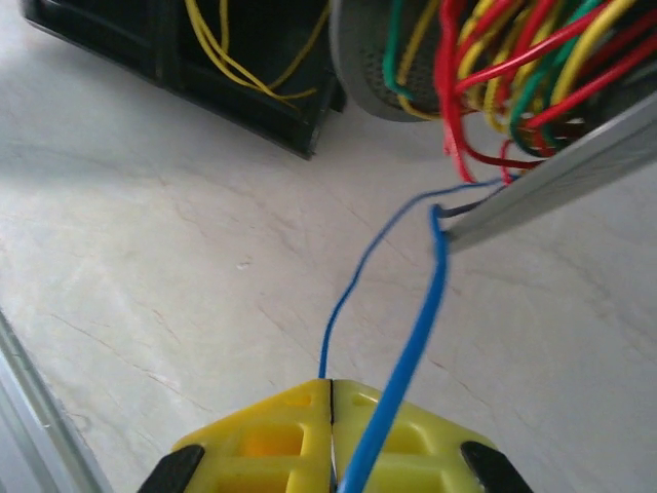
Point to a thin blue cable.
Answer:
(346,292)

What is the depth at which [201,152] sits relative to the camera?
31.3cm

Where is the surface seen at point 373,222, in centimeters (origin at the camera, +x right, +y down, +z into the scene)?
(3.7, -1.9, 30.4)

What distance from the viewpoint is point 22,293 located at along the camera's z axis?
297 millimetres

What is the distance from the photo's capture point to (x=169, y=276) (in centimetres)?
29.8

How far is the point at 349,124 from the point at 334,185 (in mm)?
51

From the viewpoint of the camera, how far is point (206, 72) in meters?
0.274

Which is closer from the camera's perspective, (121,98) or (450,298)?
(450,298)

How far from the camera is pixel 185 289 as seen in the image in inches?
11.69

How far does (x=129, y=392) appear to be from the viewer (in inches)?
11.25

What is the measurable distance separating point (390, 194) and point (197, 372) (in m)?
0.192

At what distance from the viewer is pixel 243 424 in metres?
0.071

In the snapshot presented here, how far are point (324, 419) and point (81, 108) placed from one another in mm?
346

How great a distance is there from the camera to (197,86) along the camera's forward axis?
280 mm

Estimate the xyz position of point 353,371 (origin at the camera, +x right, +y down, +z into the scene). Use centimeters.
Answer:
(2.1, 8.8, 28.7)

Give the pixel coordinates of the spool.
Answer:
(482, 62)

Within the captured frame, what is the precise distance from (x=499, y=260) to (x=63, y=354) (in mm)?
327

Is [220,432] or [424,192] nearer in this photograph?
[220,432]

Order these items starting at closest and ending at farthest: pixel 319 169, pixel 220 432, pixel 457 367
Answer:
pixel 220 432, pixel 457 367, pixel 319 169
